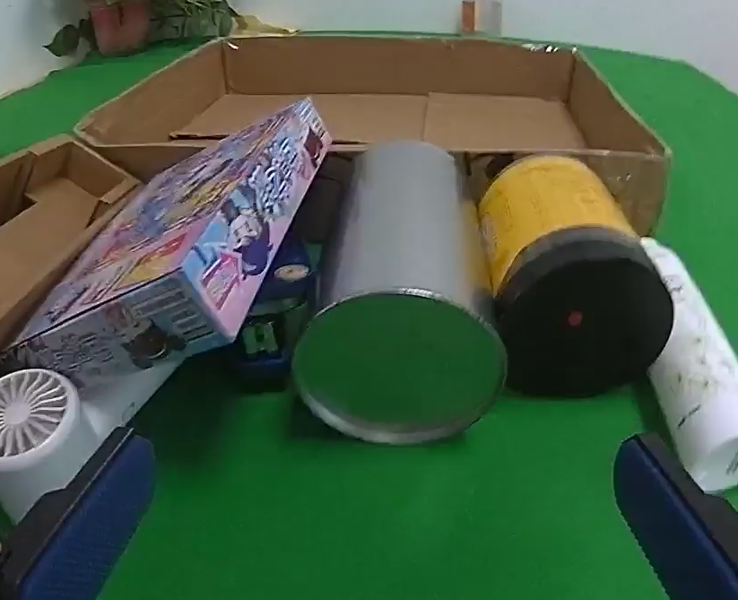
(1) Pick the nearer of the spot at pixel (324,584) and the spot at pixel (526,39).
Solution: the spot at pixel (324,584)
(2) Say whether the spot at pixel (20,91) sits closer to the lens than the spot at pixel (1,519) does. True or false?
Solution: false
(3) What is the depth value of the spot at pixel (396,360)? No need to be exact.
Solution: 201 millimeters
